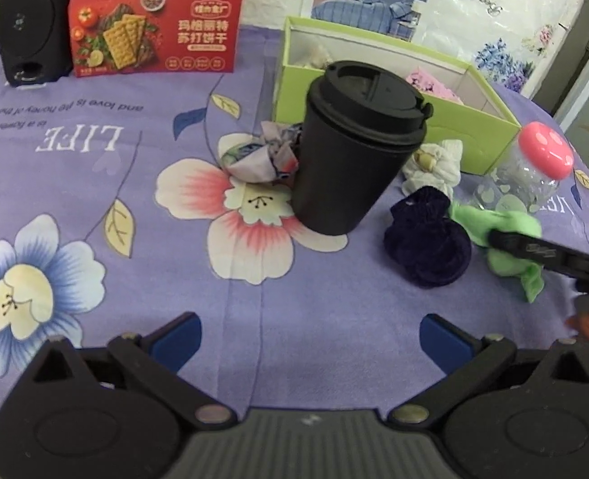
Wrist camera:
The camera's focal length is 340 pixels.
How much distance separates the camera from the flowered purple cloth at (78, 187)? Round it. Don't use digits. twenty-five centimetres
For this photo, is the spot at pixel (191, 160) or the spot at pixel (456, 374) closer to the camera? the spot at pixel (456, 374)
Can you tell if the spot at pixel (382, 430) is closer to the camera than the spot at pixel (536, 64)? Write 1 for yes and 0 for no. 1
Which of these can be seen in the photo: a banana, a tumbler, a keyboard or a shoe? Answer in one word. Tumbler
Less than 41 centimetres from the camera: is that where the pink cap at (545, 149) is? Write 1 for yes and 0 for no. 1
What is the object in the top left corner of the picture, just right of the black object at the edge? It is a red box with food pictured on it.
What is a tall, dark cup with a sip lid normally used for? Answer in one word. Drinking
